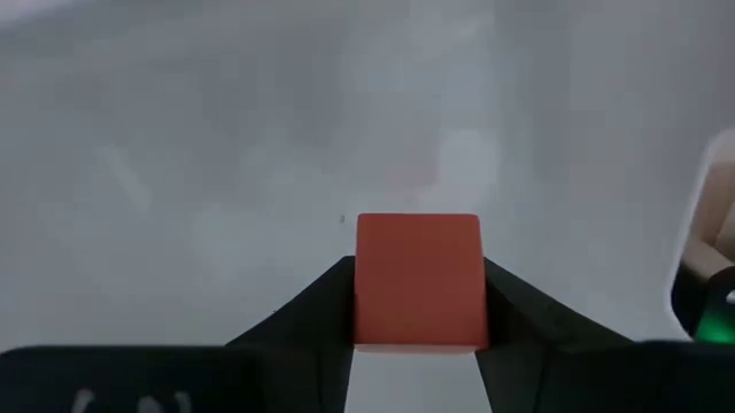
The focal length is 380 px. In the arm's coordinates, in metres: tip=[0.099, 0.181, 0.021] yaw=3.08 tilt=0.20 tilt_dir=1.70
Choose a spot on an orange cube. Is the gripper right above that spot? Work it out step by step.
Orange cube: pixel (419, 264)
Going straight down, the gripper lands at: (409, 272)
Offset right in the image ≈ -0.001 m
Offset up in the image ≈ 0.019 m
Image right, in the arm's axes = (cos(yaw), sin(yaw)) = (cos(3.08), sin(3.08)) = (-0.998, 0.062)
Image up, in the arm's axes = (-sin(yaw), cos(yaw)) = (-0.062, -0.998)
Move = offset right × image right + offset up × image up = -0.001 × (-0.998, 0.062) + 0.019 × (-0.062, -0.998) = (0.000, -0.019) m
Goal = tip + move = (0.099, 0.181) + (0.000, -0.019) = (0.099, 0.162) m
Length of the move = √(0.000² + (-0.019)²) = 0.019 m
Lined up (within 0.02 m)? 0.019 < 0.02, so yes
